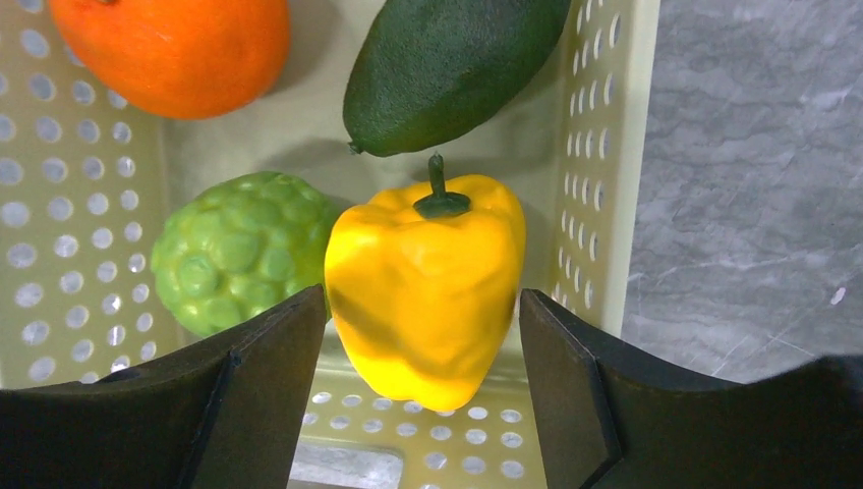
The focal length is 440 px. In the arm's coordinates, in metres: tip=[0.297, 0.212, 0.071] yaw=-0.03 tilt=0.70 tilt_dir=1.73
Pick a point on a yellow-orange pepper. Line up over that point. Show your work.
Yellow-orange pepper: at (423, 262)
Spot straight below the gripper: (422, 297)
Error right in the picture ≈ 0.003 m
Error up in the picture ≈ 0.015 m
Picture right, in the arm's axes = (cos(yaw), sin(yaw)) = (cos(-0.03), sin(-0.03)) = (1.000, -0.030)
Picture up, in the arm's axes = (-sin(yaw), cos(yaw)) = (0.030, 1.000)
Move = error right × picture right + error up × picture up = 0.003 × (1.000, -0.030) + 0.015 × (0.030, 1.000) = (0.003, 0.015) m
New position = tip + move = (0.297, 0.212) + (0.003, 0.015) = (0.300, 0.227) m
Length of the move = √(0.003² + 0.015²) = 0.015 m
Lined up before moving (within 0.02 m)? 0.015 < 0.02, so yes
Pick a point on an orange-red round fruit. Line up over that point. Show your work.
Orange-red round fruit: at (189, 55)
Spot straight below the gripper: (422, 297)
Error right in the picture ≈ -0.074 m
Error up in the picture ≈ 0.080 m
Picture right, in the arm's axes = (cos(yaw), sin(yaw)) = (cos(-0.03), sin(-0.03)) = (1.000, -0.030)
Picture up, in the arm's axes = (-sin(yaw), cos(yaw)) = (0.030, 1.000)
Move = error right × picture right + error up × picture up = -0.074 × (1.000, -0.030) + 0.080 × (0.030, 1.000) = (-0.072, 0.082) m
New position = tip + move = (0.297, 0.212) + (-0.072, 0.082) = (0.225, 0.294) m
Length of the move = √((-0.072)² + 0.082²) = 0.109 m
Lined up before moving (within 0.02 m)? 0.109 ≥ 0.02, so no
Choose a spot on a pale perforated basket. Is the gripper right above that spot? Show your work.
Pale perforated basket: at (106, 165)
Spot straight below the gripper: (422, 297)
Error right in the picture ≈ -0.139 m
Error up in the picture ≈ 0.044 m
Picture right, in the arm's axes = (cos(yaw), sin(yaw)) = (cos(-0.03), sin(-0.03)) = (1.000, -0.030)
Picture up, in the arm's axes = (-sin(yaw), cos(yaw)) = (0.030, 1.000)
Move = error right × picture right + error up × picture up = -0.139 × (1.000, -0.030) + 0.044 × (0.030, 1.000) = (-0.138, 0.048) m
New position = tip + move = (0.297, 0.212) + (-0.138, 0.048) = (0.159, 0.260) m
Length of the move = √((-0.138)² + 0.048²) = 0.146 m
Lined up (within 0.02 m)? 0.146 ≥ 0.02, so no
